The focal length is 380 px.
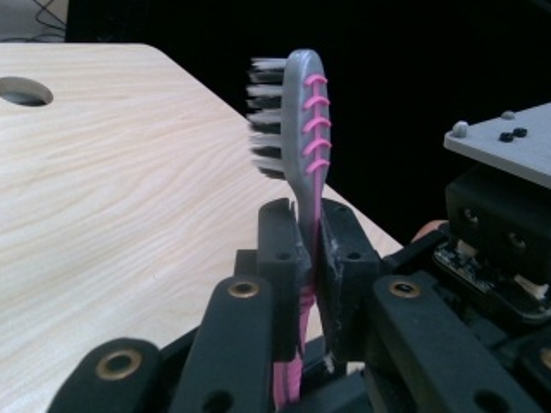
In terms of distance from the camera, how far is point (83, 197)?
0.998 ft

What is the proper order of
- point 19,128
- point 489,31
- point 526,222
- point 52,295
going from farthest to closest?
1. point 489,31
2. point 19,128
3. point 52,295
4. point 526,222

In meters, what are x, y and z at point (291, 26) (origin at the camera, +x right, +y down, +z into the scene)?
(0.043, -0.484, 1.004)

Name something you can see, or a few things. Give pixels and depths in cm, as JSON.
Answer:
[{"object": "brush", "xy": [312, 250], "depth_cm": 9.4}]

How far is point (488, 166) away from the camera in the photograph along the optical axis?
15.0 cm

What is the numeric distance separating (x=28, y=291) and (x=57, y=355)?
4.7 centimetres

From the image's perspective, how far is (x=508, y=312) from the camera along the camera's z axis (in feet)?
0.45

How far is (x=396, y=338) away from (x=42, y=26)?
80.55 inches

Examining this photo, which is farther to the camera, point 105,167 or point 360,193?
point 360,193

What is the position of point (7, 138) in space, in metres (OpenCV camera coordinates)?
(-0.226, -0.058, 0.308)

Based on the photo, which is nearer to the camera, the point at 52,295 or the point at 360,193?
the point at 52,295

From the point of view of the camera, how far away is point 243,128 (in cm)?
52.5

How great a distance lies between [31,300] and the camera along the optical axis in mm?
229

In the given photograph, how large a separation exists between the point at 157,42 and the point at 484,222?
1390mm

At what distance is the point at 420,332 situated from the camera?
6.1 cm

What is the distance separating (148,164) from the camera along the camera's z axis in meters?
0.37

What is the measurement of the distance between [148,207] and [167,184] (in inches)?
1.59

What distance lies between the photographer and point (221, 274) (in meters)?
0.32
